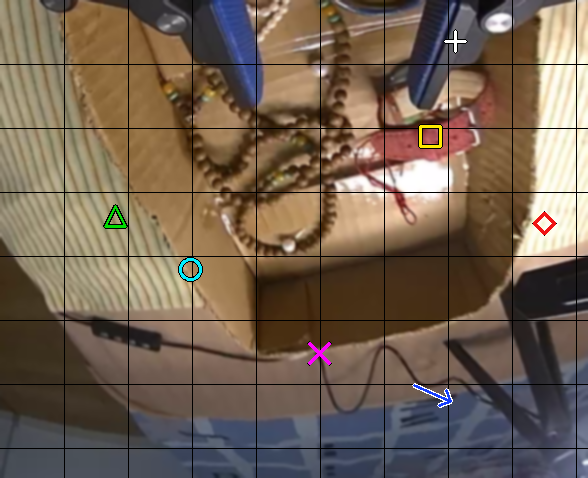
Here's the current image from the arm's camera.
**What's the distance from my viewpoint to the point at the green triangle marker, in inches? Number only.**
9.7

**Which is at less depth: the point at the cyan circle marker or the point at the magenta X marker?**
point at the cyan circle marker

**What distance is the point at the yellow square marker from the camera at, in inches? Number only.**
6.1

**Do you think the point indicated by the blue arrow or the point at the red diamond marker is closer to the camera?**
point at the red diamond marker

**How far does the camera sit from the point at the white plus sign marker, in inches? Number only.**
3.0

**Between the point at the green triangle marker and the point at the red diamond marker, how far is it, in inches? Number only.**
12.4

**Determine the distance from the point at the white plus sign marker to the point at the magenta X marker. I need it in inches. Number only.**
13.4

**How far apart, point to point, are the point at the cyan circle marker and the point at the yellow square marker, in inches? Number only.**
5.2

